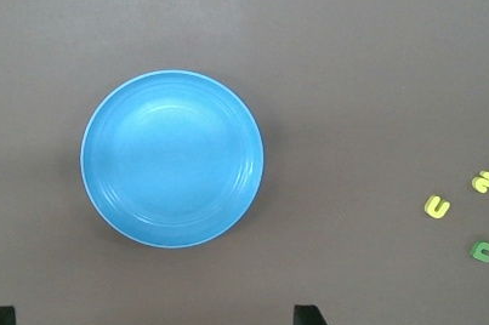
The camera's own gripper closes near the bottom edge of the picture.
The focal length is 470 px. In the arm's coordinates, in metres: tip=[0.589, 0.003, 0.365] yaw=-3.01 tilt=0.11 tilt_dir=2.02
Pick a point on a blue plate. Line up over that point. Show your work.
Blue plate: at (172, 146)
Where the gripper would land: (164, 132)
Error right in the picture ≈ 0.008 m
Error up in the picture ≈ -0.016 m
Picture right, in the arm's axes = (cos(yaw), sin(yaw)) = (cos(-3.01), sin(-3.01)) = (-0.991, -0.131)
Picture up, in the arm's axes = (-sin(yaw), cos(yaw)) = (0.131, -0.991)
Move = error right × picture right + error up × picture up = 0.008 × (-0.991, -0.131) + (-0.016) × (0.131, -0.991) = (-0.010, 0.015) m
Target = tip + move = (0.589, 0.003) + (-0.010, 0.015) = (0.579, 0.018) m
Length of the move = √((-0.010)² + 0.015²) = 0.018 m
Lined up before the move (within 0.02 m)? 0.018 < 0.02, so yes
